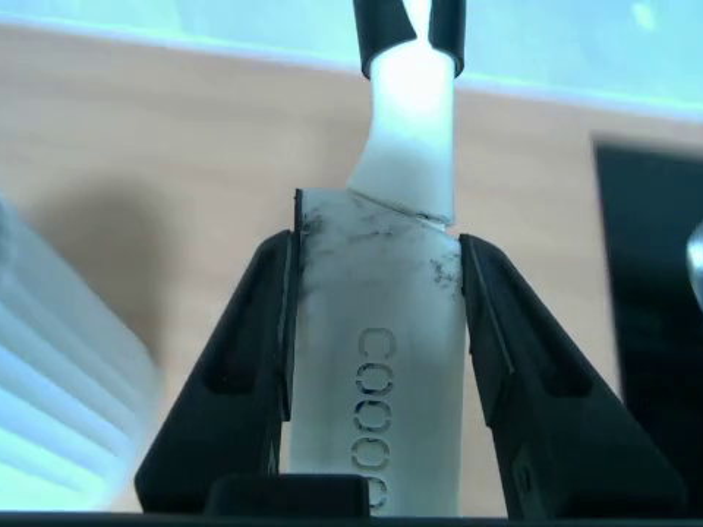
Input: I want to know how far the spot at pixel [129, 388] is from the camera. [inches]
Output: 12.2 in, roughly.
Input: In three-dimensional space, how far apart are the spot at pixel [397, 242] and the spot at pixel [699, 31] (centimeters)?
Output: Around 55.5 cm.
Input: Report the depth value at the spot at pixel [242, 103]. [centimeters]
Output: Estimated at 57.5 cm.
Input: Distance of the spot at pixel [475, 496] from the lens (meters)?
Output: About 0.334 m.
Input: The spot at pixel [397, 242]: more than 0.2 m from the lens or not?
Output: no
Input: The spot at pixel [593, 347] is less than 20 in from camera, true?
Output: yes
